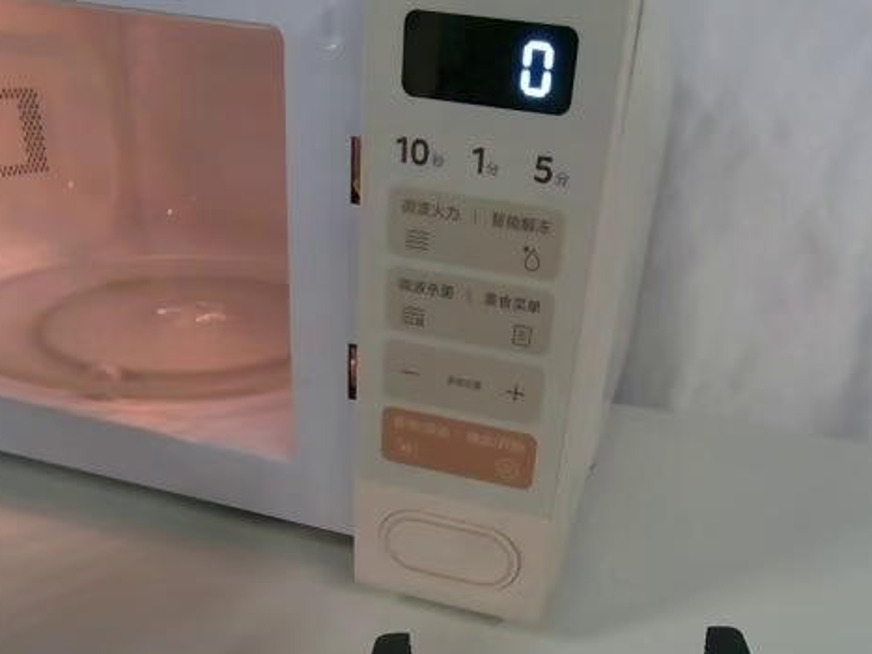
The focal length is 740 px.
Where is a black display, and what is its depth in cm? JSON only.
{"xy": [490, 62], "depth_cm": 21.7}
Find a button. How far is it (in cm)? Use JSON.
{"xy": [432, 544], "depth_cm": 29.3}
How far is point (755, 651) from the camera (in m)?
0.321
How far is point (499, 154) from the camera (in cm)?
22.6
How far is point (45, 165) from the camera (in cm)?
52.9
